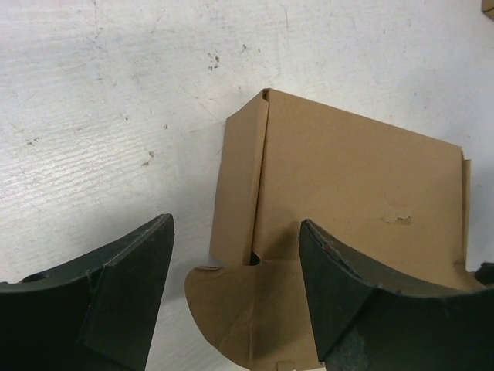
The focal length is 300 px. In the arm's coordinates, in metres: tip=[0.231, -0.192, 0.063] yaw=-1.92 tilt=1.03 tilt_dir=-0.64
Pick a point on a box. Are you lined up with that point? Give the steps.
Box: at (384, 185)
Spot straight below the gripper: (204, 221)
Error right in the picture ≈ 0.098 m
Error up in the picture ≈ 0.023 m
Picture right, in the arm's axes = (cos(yaw), sin(yaw)) = (cos(-1.92), sin(-1.92)) = (-0.342, -0.940)
Picture up, in the arm's axes = (-sin(yaw), cos(yaw)) = (0.940, -0.342)
Move = error right · picture right + error up · picture up = 0.098 · (-0.342, -0.940) + 0.023 · (0.940, -0.342) = (-0.012, -0.100) m
Target = tip + move = (0.231, -0.192) + (-0.012, -0.100) = (0.219, -0.292) m
Length of the move = √((-0.012)² + (-0.100)²) = 0.101 m
Lined up (within 0.02 m)? 0.101 ≥ 0.02, so no
